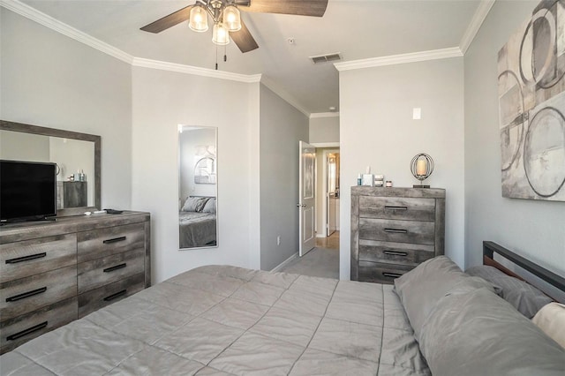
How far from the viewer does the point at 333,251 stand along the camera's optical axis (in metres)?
5.30

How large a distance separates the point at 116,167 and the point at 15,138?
2.93 feet

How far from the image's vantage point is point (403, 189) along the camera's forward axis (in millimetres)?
2498

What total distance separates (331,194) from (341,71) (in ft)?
14.4

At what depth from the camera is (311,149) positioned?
5.41m

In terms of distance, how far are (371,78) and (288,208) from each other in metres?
2.36

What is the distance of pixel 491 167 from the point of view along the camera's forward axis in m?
2.03

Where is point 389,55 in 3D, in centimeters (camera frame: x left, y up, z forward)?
(-118, 146, 296)

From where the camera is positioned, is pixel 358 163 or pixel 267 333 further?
pixel 358 163

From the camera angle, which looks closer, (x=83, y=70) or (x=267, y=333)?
(x=267, y=333)

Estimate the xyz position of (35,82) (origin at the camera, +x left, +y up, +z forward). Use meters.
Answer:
(2.08, 0.89, 2.26)

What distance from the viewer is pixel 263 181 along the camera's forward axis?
3.73 metres

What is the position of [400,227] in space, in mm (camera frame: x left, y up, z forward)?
(-1093, -364, 2490)

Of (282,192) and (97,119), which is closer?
(97,119)

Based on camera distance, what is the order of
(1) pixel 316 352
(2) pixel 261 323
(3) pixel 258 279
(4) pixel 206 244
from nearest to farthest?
(1) pixel 316 352, (2) pixel 261 323, (3) pixel 258 279, (4) pixel 206 244

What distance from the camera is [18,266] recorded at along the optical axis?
5.81ft

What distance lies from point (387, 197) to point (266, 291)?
154cm

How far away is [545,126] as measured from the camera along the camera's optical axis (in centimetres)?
127

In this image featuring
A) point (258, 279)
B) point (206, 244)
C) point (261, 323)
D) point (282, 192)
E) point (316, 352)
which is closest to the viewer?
point (316, 352)

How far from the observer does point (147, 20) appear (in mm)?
2377

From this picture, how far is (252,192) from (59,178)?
2.03m

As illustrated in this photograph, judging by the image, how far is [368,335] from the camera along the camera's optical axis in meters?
1.14

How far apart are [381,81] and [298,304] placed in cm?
269
